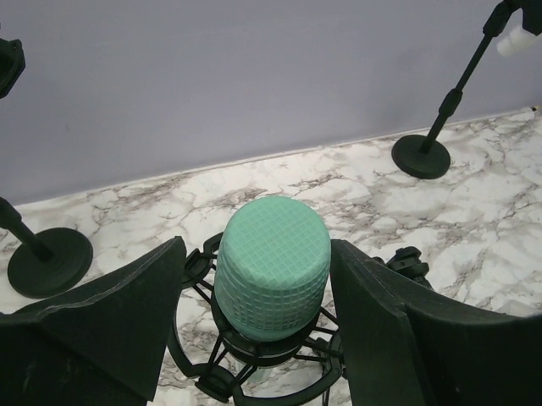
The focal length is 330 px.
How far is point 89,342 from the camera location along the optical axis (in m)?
0.07

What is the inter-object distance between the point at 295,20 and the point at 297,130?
20.0cm

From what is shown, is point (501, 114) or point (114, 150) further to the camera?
point (501, 114)

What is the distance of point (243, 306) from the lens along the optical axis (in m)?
0.11

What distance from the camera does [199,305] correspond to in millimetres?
456

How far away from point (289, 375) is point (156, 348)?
345 mm

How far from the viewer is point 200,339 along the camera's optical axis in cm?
42.9

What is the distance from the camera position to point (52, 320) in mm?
61

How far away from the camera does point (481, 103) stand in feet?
2.31

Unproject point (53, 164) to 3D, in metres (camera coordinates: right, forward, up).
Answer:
(-0.344, 0.514, 0.067)

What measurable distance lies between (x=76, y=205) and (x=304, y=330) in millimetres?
535

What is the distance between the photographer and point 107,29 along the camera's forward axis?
1.280 feet

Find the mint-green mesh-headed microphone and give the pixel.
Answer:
(272, 267)

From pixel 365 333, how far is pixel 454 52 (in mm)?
641

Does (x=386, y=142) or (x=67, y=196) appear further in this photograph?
(x=386, y=142)

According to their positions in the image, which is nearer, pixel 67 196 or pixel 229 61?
pixel 229 61

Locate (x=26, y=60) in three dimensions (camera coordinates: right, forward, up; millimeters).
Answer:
(-295, 392, 175)

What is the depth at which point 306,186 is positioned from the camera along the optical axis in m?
0.59
